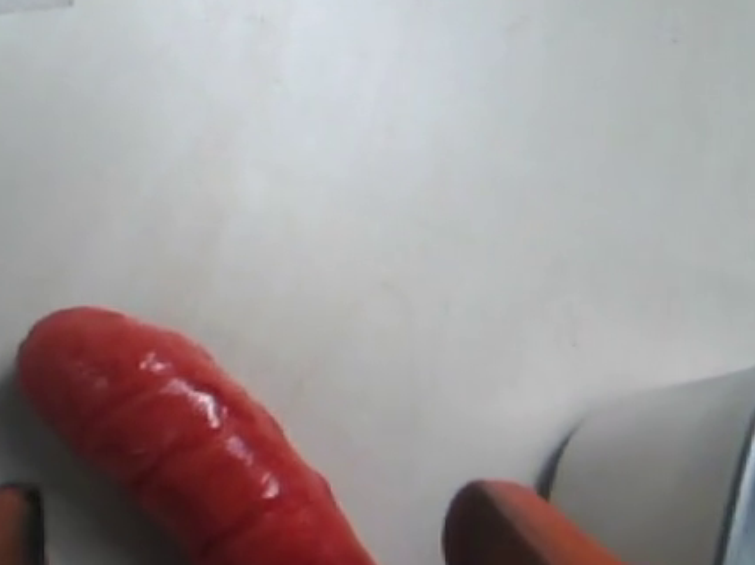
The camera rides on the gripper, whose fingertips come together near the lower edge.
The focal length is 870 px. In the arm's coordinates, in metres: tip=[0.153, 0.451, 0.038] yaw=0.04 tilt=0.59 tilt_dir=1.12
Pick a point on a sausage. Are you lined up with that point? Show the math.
Sausage: at (134, 395)
Where the gripper would land: (221, 529)
Gap right in the picture ≈ -0.014 m
Gap up in the picture ≈ 0.022 m
Picture right, in the arm's axes = (cos(yaw), sin(yaw)) = (cos(0.04), sin(0.04)) = (0.999, 0.040)
Picture up, in the arm's axes = (-sin(yaw), cos(yaw)) = (-0.040, 0.999)
Move = gap right * picture right + gap up * picture up = -0.014 * (0.999, 0.040) + 0.022 * (-0.040, 0.999) = (-0.015, 0.021) m
Goal = tip + move = (0.153, 0.451) + (-0.015, 0.021) = (0.138, 0.472) m
Distance to move = sqrt((-0.015)^2 + 0.021^2) = 0.026 m
Lined up (within 0.02 m)? 0.026 >= 0.02, so no
